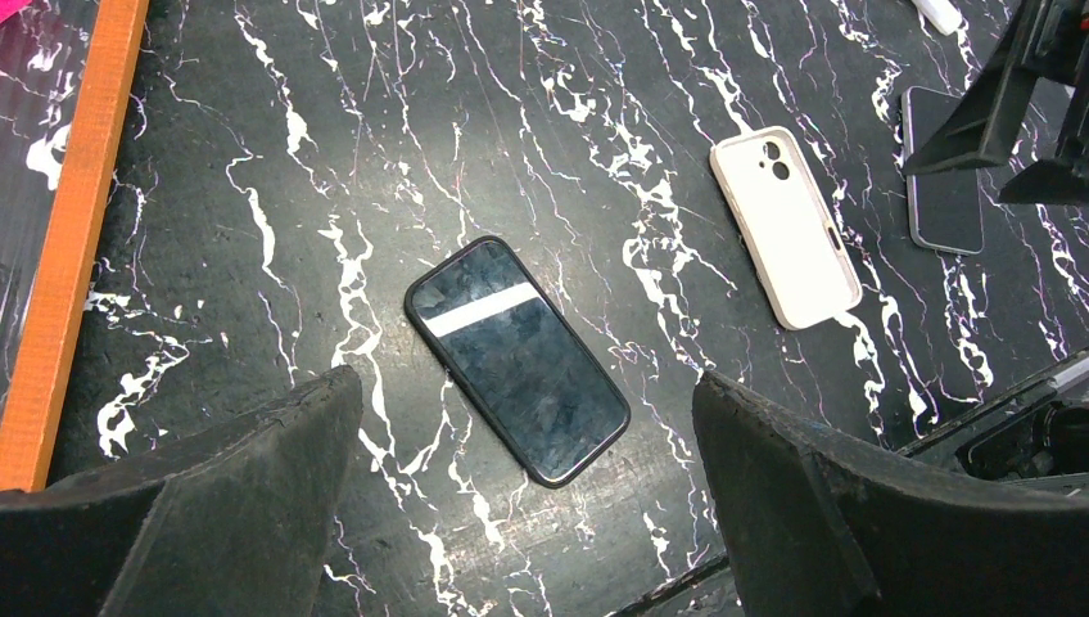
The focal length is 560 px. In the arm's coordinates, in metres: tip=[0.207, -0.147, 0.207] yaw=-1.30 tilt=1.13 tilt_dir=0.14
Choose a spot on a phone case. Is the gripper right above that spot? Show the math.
Phone case: pixel (466, 388)
Spot straight below the gripper: (440, 415)
Gap right in the picture ≈ 0.013 m
Gap up in the picture ≈ 0.015 m
Picture right, in the arm's axes = (cos(yaw), sin(yaw)) = (cos(-1.30), sin(-1.30)) = (0.267, -0.964)
Picture up, in the arm's axes = (-sin(yaw), cos(yaw)) = (0.964, 0.267)
Move = gap right · picture right + gap up · picture up = 0.013 · (0.267, -0.964) + 0.015 · (0.964, 0.267) = (0.018, -0.009) m
New position = tip + move = (0.207, -0.147) + (0.018, -0.009) = (0.225, -0.156) m
Length of the move = √(0.018² + (-0.009)²) = 0.02012 m
Lined up (within 0.02 m)? 0.02012 ≥ 0.02, so no
